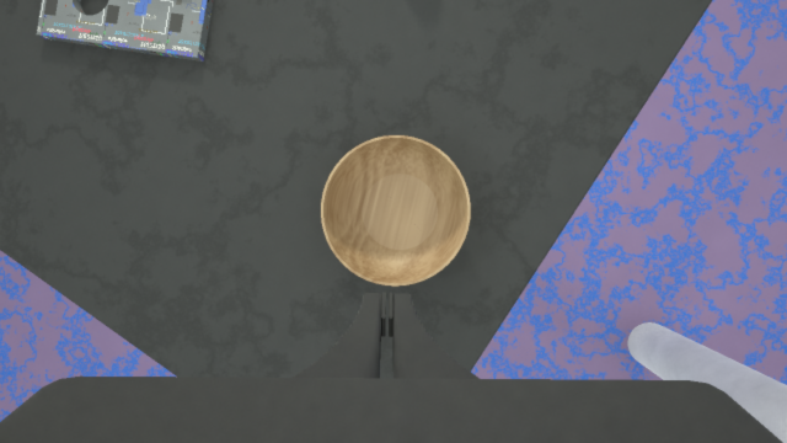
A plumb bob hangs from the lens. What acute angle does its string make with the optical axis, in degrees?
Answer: Approx. 7°.
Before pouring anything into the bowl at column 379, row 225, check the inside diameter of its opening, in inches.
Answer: Approx. 4.2 inches.
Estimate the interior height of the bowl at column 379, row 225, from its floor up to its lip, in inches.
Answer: Approx. 1.5 inches.
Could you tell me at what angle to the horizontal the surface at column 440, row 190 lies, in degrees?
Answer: Approx. 40°.
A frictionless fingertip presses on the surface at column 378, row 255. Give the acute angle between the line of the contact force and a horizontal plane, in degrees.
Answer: Approx. 48°.
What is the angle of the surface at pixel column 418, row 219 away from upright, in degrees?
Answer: Approx. 90°.
